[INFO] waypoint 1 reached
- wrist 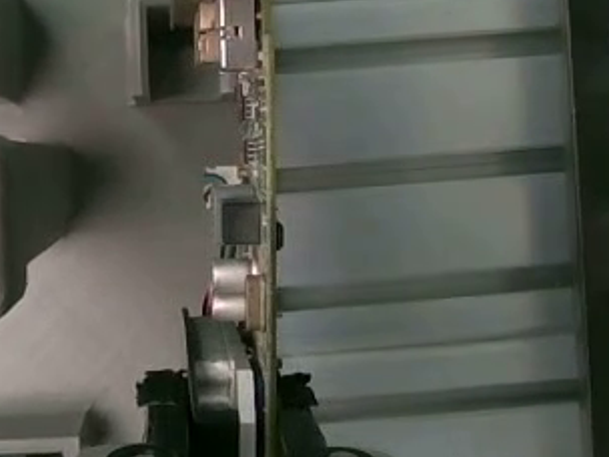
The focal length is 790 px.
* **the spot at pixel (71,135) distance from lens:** 9.8 inches
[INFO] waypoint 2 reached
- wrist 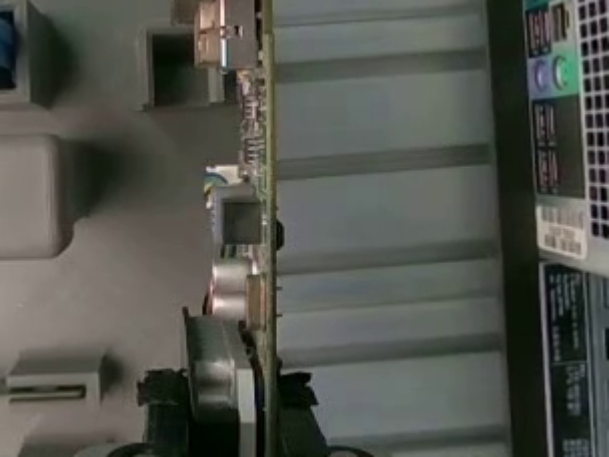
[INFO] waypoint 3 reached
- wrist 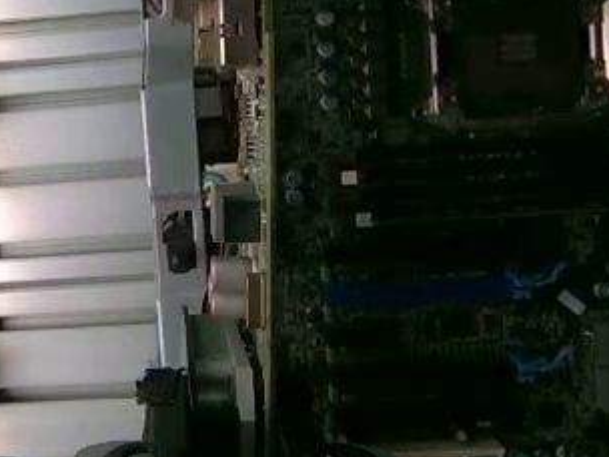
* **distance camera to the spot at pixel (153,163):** 9.7 inches
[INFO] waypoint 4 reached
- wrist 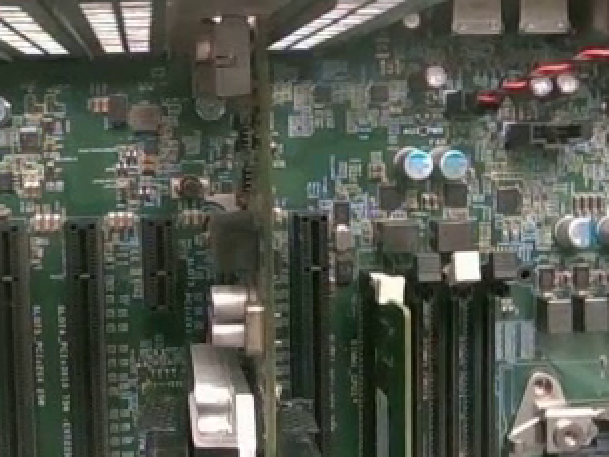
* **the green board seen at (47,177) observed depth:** 8.2 inches
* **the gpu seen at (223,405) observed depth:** 5.8 inches
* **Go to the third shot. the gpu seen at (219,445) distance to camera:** 5.3 inches
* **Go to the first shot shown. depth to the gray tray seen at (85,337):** 10.1 inches
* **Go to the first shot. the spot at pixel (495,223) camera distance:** 10.9 inches
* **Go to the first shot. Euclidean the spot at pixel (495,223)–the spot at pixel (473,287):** 0.9 inches
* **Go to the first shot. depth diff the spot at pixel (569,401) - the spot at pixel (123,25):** 1.5 inches
